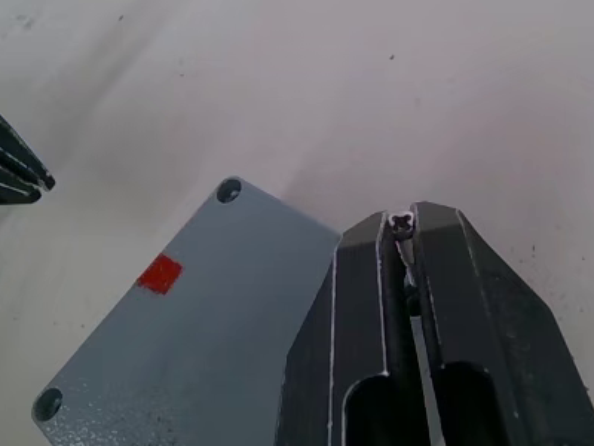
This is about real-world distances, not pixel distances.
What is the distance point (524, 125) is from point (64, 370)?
0.158 meters

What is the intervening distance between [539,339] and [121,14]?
11.81 inches

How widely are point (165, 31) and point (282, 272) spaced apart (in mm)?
203

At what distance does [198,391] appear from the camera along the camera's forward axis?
4.75 inches

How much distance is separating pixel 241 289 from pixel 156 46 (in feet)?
0.632

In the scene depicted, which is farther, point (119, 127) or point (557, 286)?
point (119, 127)

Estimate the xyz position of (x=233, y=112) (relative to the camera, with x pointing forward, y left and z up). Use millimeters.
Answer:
(242, 25, 45)

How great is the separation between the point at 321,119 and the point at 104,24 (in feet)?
0.496

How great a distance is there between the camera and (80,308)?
207 millimetres

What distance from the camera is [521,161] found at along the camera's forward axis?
18.8 cm

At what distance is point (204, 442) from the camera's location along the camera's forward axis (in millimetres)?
115

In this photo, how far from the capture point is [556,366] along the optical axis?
62 mm

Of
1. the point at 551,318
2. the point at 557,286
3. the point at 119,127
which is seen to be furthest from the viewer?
the point at 119,127

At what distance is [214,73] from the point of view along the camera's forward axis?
262 mm

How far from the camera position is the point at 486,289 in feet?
0.228

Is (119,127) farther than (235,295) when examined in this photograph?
Yes

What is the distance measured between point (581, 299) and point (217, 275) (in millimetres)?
101

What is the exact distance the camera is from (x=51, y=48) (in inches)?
12.10

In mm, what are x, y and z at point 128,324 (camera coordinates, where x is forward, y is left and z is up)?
(135, 37, -22)

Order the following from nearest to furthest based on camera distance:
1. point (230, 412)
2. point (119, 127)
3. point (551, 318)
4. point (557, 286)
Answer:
point (551, 318) → point (230, 412) → point (557, 286) → point (119, 127)

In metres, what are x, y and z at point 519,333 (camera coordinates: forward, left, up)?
(0.064, -0.025, -0.013)

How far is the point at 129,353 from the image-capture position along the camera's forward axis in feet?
0.427

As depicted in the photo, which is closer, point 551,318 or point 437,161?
point 551,318
